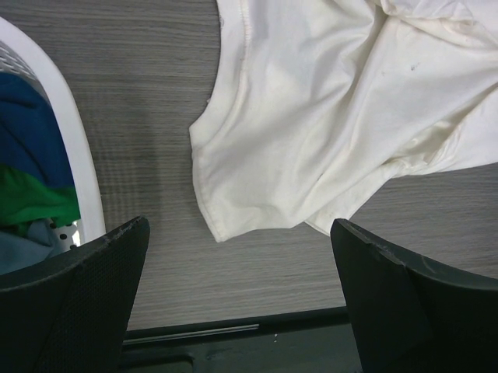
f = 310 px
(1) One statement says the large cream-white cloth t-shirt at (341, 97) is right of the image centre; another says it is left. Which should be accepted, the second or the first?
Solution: The first
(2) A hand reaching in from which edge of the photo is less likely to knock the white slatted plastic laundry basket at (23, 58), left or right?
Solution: Right
